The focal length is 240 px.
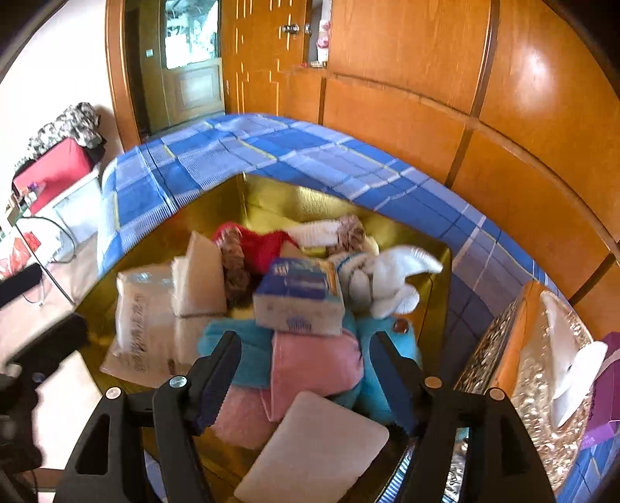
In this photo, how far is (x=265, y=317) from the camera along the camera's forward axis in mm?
135

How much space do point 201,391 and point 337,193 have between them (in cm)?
32.2

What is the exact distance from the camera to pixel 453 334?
0.201m

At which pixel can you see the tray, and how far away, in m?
(388, 228), 0.237 m

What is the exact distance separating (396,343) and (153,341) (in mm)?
171

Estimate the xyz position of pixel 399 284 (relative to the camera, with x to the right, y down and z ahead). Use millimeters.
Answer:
(56, 9, 134)

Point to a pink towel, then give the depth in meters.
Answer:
[314, 368], 0.125 meters

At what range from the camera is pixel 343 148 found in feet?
1.491

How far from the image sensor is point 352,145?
47.3 centimetres

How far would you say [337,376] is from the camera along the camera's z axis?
12.3 centimetres

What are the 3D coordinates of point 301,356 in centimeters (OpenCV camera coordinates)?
(-0.2, 4.9, 12.9)

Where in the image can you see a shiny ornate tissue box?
(543, 372)

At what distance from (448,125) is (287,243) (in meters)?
0.397

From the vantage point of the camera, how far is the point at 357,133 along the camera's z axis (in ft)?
1.665

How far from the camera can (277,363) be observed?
0.412ft

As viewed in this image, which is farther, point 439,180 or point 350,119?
point 350,119

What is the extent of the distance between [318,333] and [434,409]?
0.283 ft

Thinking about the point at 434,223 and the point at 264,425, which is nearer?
the point at 264,425

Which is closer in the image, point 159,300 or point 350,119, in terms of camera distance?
point 159,300

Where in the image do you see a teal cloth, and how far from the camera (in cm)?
(252,360), 13.1 cm

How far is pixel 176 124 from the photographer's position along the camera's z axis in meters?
2.458
